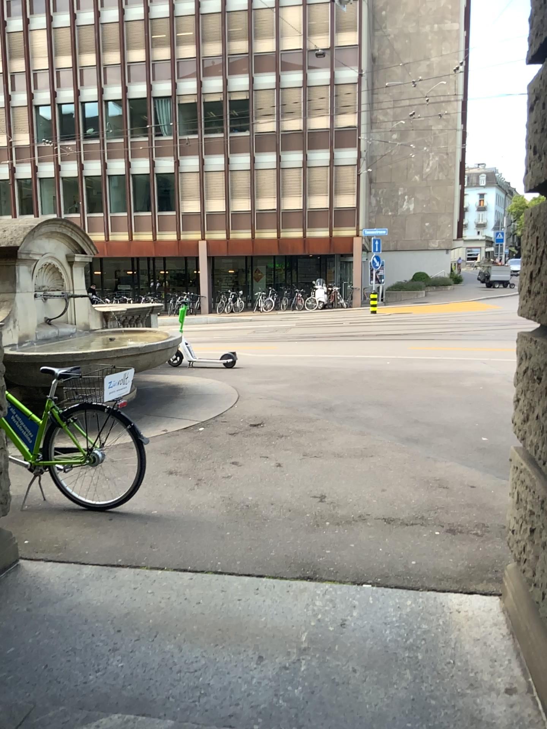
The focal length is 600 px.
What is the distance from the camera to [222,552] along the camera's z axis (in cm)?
324

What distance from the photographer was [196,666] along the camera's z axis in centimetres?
227

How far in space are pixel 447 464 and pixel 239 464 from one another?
63.3 inches

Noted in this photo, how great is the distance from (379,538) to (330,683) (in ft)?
4.22

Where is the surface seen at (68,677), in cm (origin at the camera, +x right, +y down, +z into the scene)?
(-74, 117, 220)

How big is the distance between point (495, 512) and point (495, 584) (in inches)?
34.4

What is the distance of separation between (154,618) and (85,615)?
31 centimetres

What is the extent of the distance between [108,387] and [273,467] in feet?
5.04

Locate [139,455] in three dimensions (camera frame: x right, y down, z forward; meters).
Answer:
(-0.86, 0.65, 3.93)

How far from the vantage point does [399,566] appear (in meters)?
3.05

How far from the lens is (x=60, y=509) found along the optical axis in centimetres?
379

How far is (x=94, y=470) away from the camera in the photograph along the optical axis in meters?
4.54

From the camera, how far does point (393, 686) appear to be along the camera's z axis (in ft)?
7.04

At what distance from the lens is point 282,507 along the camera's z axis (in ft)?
12.7

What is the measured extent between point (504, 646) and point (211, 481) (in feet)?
7.92

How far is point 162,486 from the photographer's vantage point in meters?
4.25

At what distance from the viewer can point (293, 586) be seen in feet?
9.43

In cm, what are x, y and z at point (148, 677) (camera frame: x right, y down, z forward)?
(-45, 117, 220)
